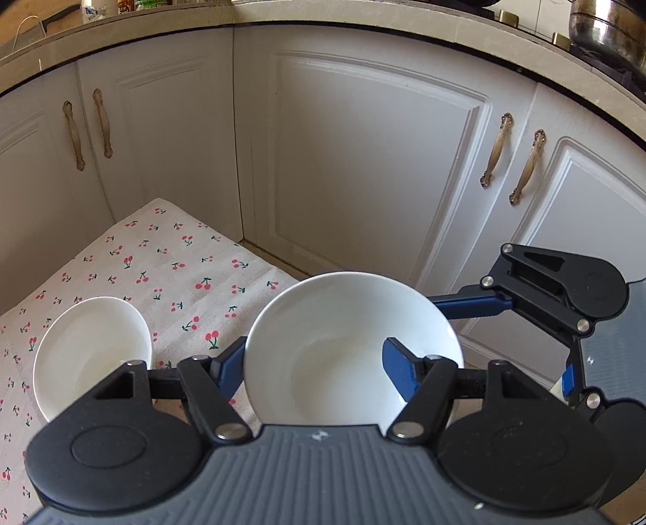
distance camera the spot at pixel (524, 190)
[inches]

16.0 inches

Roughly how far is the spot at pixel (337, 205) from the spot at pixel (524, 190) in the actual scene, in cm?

41.4 centimeters

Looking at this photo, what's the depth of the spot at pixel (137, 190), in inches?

21.6 inches

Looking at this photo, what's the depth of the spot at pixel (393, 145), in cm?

51.9 centimeters

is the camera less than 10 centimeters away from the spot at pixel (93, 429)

yes

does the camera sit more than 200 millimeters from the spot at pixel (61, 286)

yes

